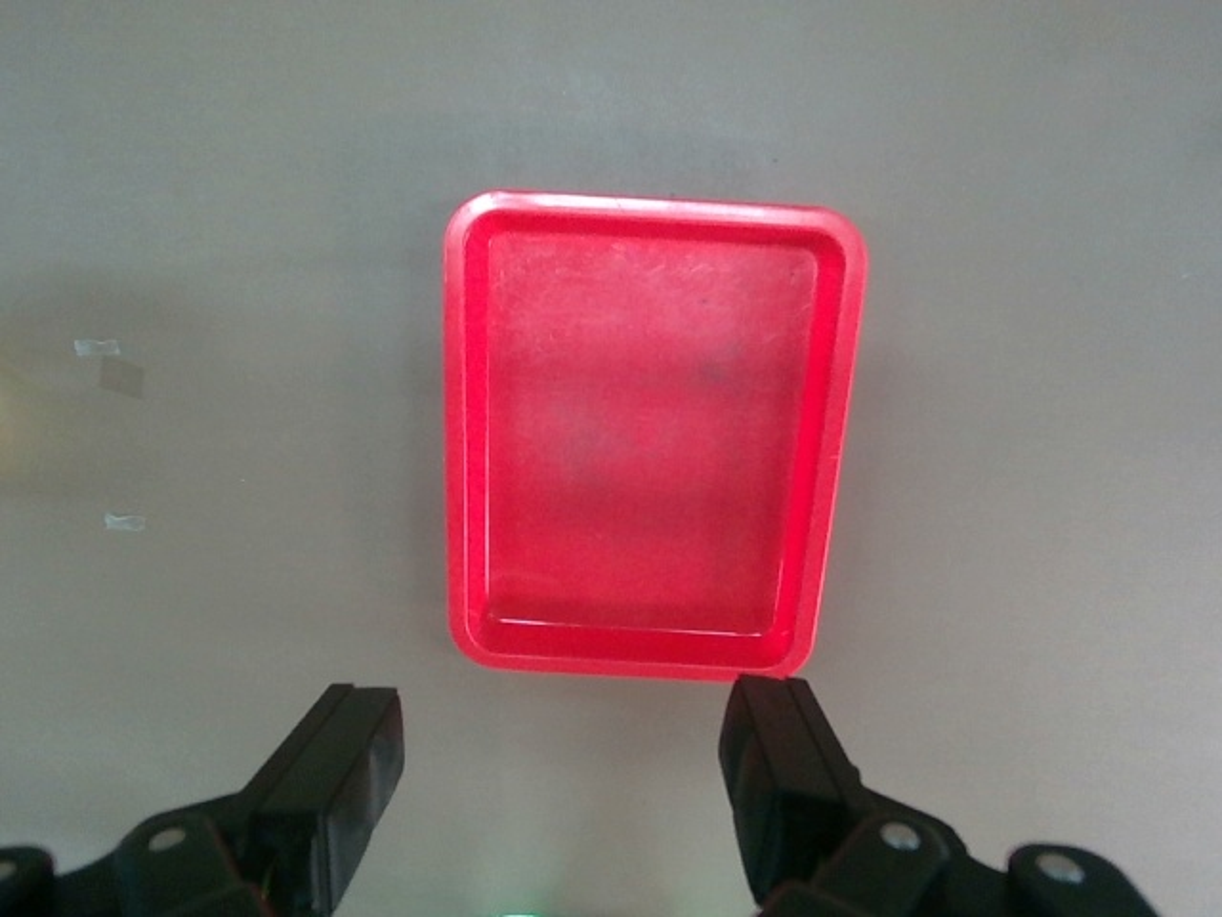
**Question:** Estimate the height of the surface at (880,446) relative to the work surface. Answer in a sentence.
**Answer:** The surface at (880,446) is 0 mm above the work surface.

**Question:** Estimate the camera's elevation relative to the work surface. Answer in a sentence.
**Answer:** The camera is 505 mm above the work surface.

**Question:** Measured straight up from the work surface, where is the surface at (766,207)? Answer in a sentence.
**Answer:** The surface at (766,207) is 20 mm above the work surface.

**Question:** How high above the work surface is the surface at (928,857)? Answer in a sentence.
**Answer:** The surface at (928,857) is 406 mm above the work surface.

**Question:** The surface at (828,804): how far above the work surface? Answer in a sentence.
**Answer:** Measured up from the work surface, the surface at (828,804) is at 381 mm.

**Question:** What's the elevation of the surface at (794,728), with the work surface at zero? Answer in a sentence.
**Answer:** The surface at (794,728) is 352 mm above the work surface.

